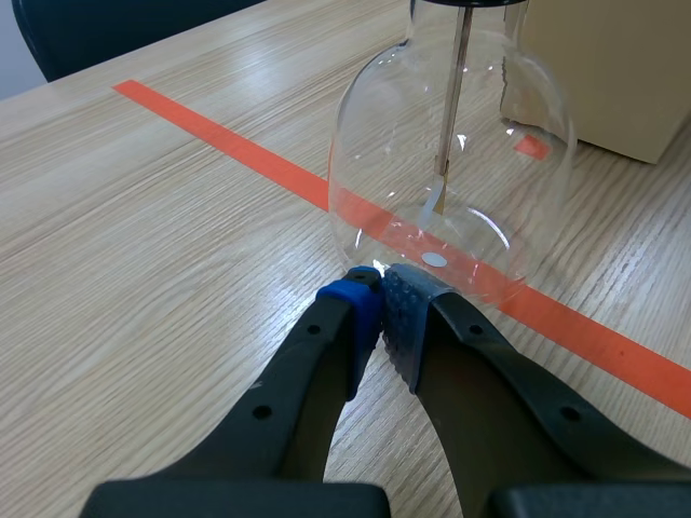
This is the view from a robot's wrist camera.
<question>Compute the depth of point (641,405) in camera coordinates. Report lengths in centimetres. Return JSON.</question>
<answer>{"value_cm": 15.1}</answer>
<question>In this image, which is closer: point (325,104) or point (495,341)? Return JSON.</question>
<answer>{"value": "point (495,341)"}</answer>
<question>How far off is point (335,462) from whoever took this picture in centimetres? Return JSON.</question>
<answer>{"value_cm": 14.5}</answer>
<question>When you look at this photo, can you tell me which of the two, point (663,387) or point (647,55), is positioned farther away from the camera that took it? Return JSON.</question>
<answer>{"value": "point (647,55)"}</answer>
<question>How far is point (325,104) from point (641,405) in centimetres? Return JSON.</question>
<answer>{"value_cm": 26.9}</answer>
